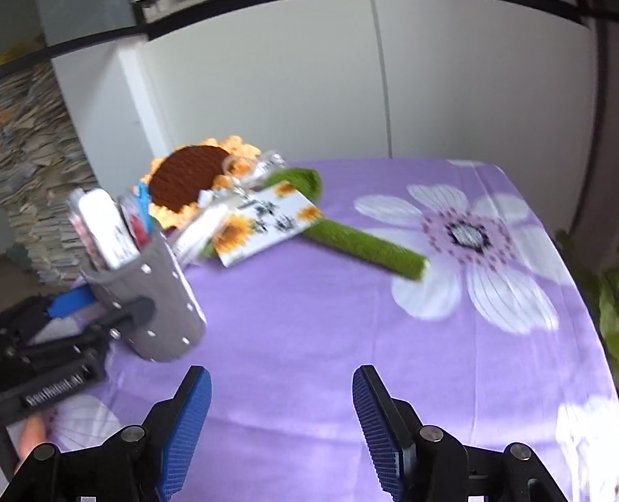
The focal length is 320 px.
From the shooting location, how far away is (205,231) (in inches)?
11.76

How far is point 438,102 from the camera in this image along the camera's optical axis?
592 mm

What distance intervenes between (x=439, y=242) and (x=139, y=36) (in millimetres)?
781

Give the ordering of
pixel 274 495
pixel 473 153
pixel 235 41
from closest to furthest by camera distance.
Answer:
pixel 274 495 < pixel 235 41 < pixel 473 153

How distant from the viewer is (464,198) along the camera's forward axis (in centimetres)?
36.9

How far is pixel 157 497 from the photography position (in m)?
0.052

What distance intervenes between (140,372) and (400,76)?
2.192ft

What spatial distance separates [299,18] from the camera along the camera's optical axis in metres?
0.524

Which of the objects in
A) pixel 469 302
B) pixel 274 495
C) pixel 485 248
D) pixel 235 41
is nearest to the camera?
pixel 274 495

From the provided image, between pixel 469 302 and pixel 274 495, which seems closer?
pixel 274 495

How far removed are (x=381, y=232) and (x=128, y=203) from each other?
242mm

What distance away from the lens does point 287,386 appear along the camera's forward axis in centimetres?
20.3

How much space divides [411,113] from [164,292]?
619 millimetres

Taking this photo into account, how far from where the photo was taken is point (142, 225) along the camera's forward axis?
0.193m

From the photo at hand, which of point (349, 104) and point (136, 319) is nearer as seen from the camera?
point (136, 319)

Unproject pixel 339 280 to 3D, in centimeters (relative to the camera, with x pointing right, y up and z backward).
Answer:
(2.6, -2.6, -28.2)

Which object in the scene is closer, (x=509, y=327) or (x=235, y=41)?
(x=509, y=327)

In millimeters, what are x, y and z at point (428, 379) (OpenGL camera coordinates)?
(82, -84, -192)

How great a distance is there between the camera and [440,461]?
0.060 meters

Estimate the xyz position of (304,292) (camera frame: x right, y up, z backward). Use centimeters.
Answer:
(-0.4, -3.6, -27.6)

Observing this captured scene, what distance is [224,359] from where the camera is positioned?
227mm

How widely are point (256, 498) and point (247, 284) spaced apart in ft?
0.622

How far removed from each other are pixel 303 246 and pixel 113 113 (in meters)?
0.646
